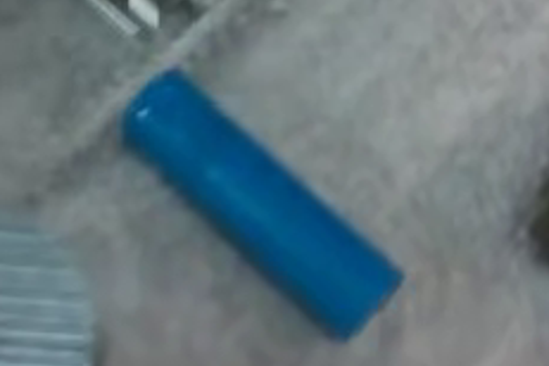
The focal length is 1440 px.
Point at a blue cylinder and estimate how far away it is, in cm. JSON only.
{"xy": [293, 238], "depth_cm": 28.4}
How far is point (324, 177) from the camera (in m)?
0.305
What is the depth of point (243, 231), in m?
0.288
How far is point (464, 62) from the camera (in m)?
0.316
